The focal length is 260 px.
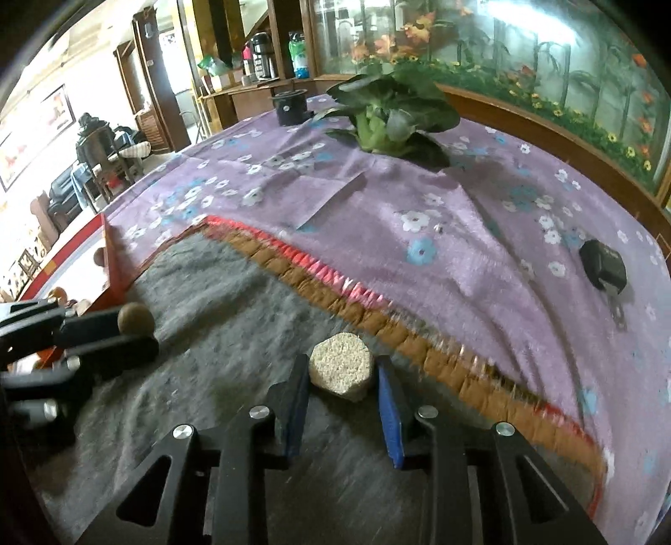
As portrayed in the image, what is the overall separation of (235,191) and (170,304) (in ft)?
0.49

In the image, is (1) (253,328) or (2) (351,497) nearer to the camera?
(2) (351,497)

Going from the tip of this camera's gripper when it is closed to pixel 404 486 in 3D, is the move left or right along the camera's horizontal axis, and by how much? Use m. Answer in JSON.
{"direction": "right", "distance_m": 0.029}

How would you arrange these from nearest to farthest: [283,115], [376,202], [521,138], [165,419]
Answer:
[165,419], [376,202], [283,115], [521,138]

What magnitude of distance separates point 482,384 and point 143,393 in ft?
0.66

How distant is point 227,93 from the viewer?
118.1 centimetres

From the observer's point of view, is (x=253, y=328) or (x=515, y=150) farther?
(x=515, y=150)

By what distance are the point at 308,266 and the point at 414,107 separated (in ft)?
0.66

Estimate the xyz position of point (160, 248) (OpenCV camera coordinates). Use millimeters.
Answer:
(-168, -47, 199)

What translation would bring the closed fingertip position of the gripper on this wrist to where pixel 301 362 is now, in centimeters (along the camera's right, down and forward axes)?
(-1.8, -0.8, -1.7)

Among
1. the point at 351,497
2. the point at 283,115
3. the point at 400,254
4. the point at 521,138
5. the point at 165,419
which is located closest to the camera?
the point at 351,497

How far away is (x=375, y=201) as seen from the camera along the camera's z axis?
212 mm

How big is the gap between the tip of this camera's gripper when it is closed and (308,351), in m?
0.02

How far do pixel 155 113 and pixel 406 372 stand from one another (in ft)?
13.52

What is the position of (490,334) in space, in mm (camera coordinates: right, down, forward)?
(86, 21, 129)

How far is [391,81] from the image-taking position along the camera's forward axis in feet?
0.62

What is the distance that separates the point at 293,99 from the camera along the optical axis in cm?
34.3

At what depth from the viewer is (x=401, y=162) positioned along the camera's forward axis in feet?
0.76

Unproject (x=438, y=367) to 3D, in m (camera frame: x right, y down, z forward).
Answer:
(0.050, 0.035, 0.120)

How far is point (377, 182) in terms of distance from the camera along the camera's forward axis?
229mm

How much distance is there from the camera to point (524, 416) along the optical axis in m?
0.10

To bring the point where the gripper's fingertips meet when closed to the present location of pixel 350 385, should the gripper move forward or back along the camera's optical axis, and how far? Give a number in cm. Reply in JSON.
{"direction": "back", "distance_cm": 2.4}

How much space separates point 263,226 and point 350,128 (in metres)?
0.26

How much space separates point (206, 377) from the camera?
0.432 feet

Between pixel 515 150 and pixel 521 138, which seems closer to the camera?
pixel 515 150

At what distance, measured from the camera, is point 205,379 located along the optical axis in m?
0.13

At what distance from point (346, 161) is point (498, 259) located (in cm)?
20.3
